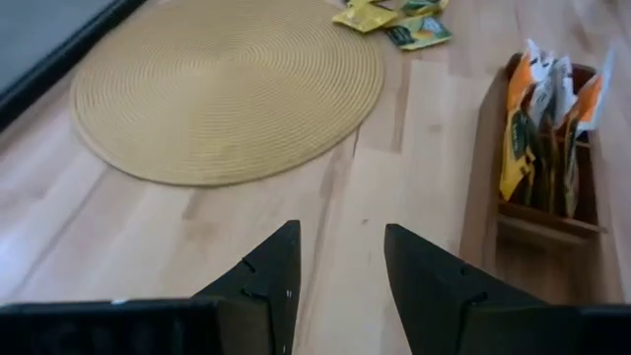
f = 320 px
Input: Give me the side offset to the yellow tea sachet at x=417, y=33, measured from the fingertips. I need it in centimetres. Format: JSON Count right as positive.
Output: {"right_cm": 12}
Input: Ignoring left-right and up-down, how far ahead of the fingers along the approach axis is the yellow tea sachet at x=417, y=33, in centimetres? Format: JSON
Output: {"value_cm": 36}
